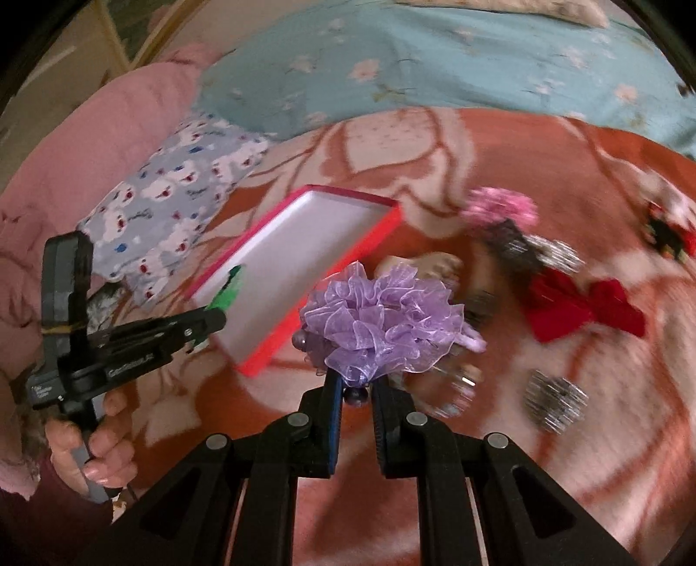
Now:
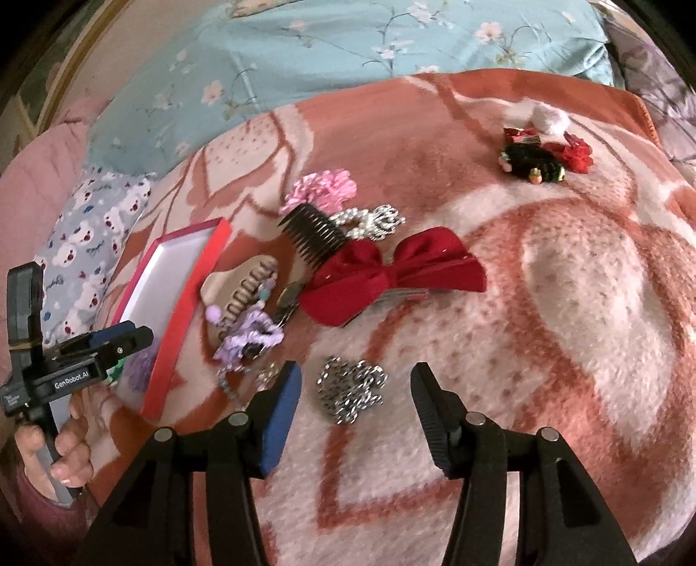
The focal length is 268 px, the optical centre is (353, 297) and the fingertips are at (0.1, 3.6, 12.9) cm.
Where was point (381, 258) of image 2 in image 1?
[578, 292]
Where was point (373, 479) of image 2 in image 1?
[570, 477]
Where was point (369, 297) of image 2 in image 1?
[578, 324]
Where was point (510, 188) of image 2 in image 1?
[651, 257]
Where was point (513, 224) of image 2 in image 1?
[653, 289]
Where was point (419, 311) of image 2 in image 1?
[600, 344]
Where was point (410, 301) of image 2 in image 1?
[594, 335]
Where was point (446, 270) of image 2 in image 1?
[628, 317]
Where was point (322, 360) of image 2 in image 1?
[526, 372]
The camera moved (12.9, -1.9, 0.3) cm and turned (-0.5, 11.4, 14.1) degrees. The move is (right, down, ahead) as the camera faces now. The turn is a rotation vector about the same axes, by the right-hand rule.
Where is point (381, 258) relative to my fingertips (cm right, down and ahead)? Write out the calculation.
In image 1: (578, 292)
Lens distortion: too large to triangulate
Depth ~ 19.9 cm
Right of the camera = (x - centre x) * depth / focal length = (381 - 353) * 19.9 / 268 = 2.1 cm
Down from the camera = (y - centre y) * depth / focal length = (258 - 297) * 19.9 / 268 = -2.9 cm
From the fingertips = (right, down, depth) - fingertips = (2.1, -2.9, 19.9) - (0.1, 3.6, 12.9) = (2.0, -6.5, 7.0) cm
Would the fingertips close on that exact spot? no
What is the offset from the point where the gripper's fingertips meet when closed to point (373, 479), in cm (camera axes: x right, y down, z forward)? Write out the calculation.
In image 1: (570, 477)
Lens distortion: too large to triangulate
Depth ~ 12.4 cm
Right of the camera ~ 1.1 cm
Down from the camera ~ 10.1 cm
From the fingertips = (right, down, depth) - fingertips = (1.1, 10.1, 12.4) - (0.1, 3.6, 12.9) = (1.0, 6.5, -0.5) cm
Would the fingertips close on that exact spot? no
